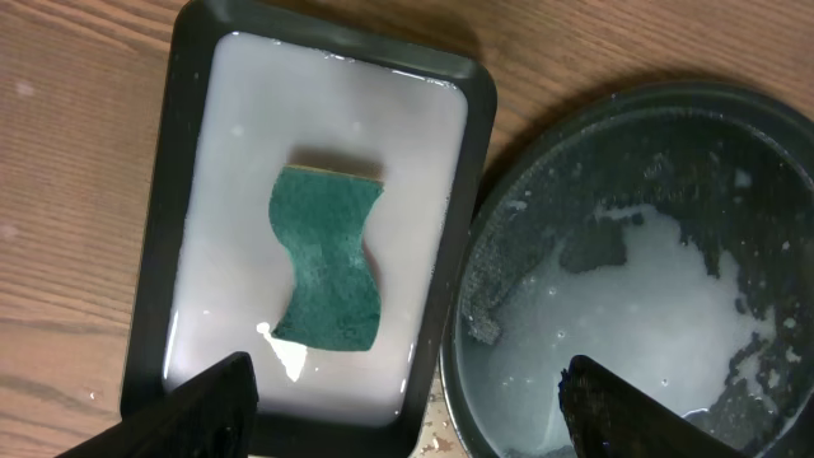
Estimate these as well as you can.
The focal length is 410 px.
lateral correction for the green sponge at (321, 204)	left
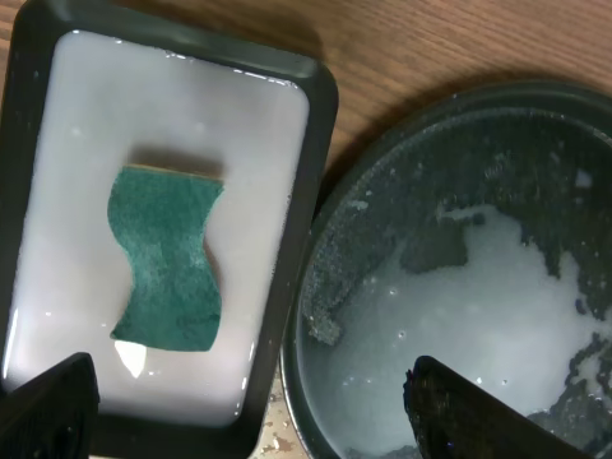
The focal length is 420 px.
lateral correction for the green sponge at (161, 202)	left
